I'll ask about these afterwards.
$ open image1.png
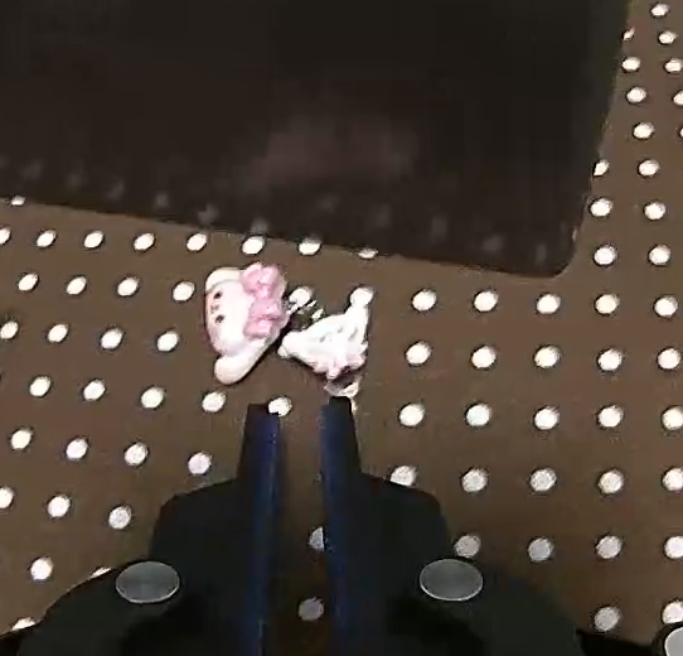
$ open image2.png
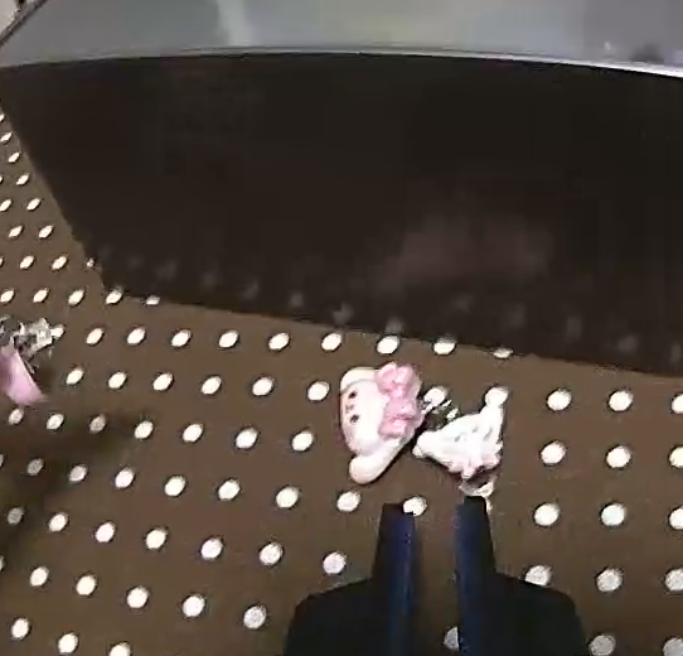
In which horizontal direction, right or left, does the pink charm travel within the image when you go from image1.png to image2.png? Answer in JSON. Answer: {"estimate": "right"}
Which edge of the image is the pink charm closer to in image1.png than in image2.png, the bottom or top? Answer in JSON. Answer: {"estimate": "top"}
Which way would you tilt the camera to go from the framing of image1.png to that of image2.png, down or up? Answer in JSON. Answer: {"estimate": "up"}
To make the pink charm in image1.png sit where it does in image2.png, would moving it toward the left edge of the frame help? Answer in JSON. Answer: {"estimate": "no"}
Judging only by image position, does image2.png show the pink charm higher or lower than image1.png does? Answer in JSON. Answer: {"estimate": "lower"}
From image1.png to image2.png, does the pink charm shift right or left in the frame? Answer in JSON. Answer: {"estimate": "right"}
